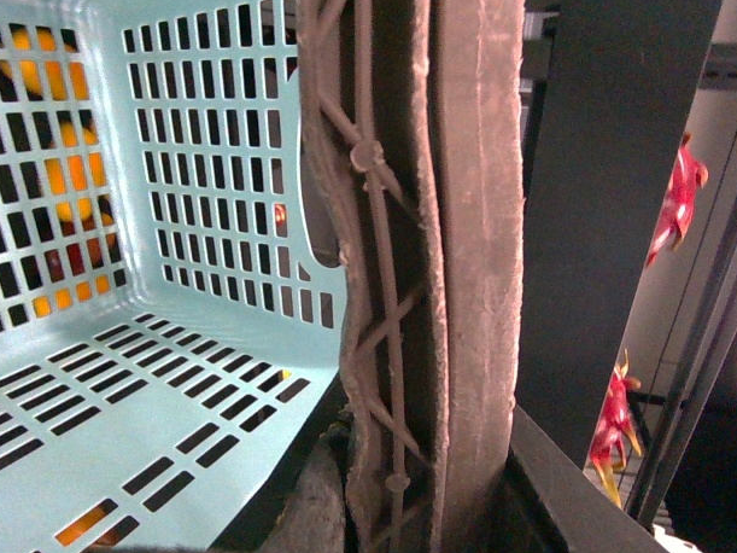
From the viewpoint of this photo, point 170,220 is 0.353 meters away.
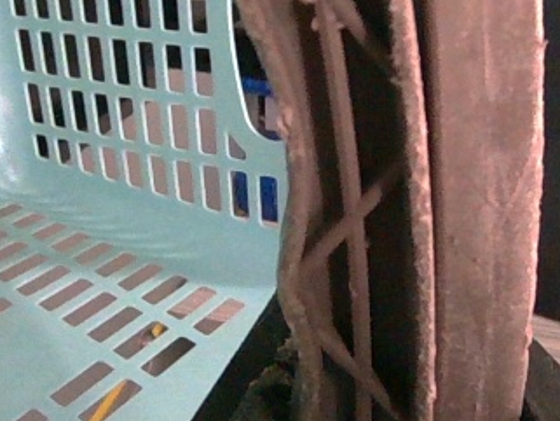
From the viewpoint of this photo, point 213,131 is 0.317 meters away.
